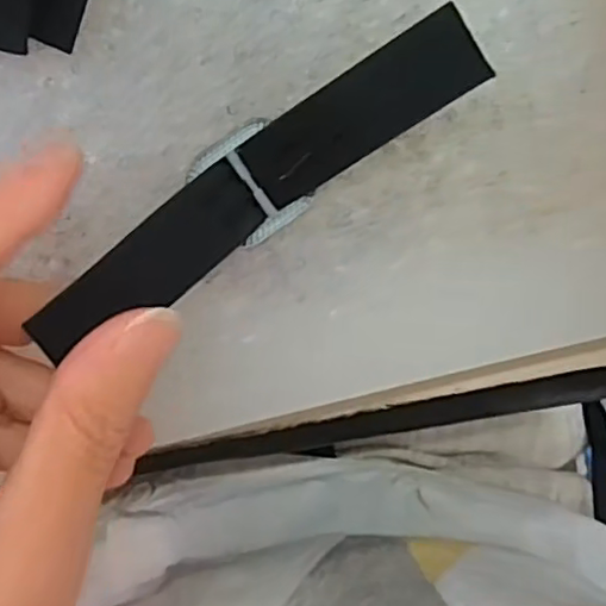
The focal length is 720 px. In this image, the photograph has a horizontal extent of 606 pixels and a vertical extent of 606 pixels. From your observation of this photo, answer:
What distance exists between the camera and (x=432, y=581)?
0.867 feet

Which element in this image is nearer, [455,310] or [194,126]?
[194,126]

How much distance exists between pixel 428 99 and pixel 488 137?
0.029m

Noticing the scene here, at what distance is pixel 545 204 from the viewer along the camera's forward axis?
0.656 ft

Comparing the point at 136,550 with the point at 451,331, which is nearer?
the point at 451,331

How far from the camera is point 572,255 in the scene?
0.677 feet

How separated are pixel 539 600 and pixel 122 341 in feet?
0.589

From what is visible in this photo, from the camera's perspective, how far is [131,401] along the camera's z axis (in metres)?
0.152

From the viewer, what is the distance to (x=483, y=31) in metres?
0.181

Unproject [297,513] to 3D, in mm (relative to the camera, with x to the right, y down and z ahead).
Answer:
(-3, 81, 303)

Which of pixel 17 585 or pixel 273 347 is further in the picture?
pixel 273 347

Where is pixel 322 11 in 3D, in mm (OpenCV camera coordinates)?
(5, -72, 171)

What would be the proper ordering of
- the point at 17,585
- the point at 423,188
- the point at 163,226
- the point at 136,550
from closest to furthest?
1. the point at 17,585
2. the point at 163,226
3. the point at 423,188
4. the point at 136,550

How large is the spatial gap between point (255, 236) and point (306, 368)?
4.1 cm

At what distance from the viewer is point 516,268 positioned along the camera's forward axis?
0.674 ft

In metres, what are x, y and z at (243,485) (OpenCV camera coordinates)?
(-0.025, 0.073, 0.313)

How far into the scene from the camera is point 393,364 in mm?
206

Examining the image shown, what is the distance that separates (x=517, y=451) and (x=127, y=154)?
269mm

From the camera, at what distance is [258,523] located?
302 millimetres

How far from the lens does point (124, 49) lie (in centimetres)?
16.4

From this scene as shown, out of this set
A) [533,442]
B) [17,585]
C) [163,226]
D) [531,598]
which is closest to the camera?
[17,585]

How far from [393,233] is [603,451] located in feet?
0.933

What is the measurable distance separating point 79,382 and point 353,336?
0.262ft
